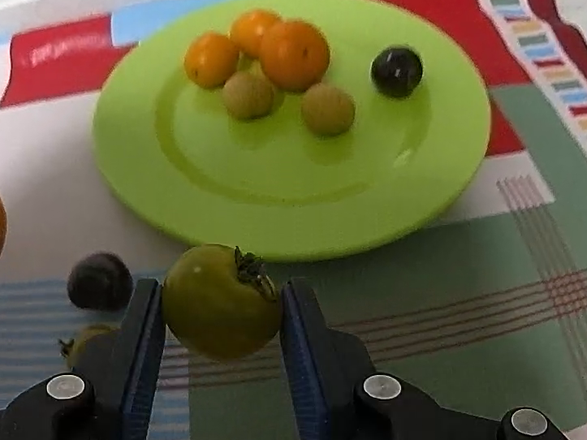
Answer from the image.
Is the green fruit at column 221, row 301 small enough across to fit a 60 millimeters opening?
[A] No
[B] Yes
B
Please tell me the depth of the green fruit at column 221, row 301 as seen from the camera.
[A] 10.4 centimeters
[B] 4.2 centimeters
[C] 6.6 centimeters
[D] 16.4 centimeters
A
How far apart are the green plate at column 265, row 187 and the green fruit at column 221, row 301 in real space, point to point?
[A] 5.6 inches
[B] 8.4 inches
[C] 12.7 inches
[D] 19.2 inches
A
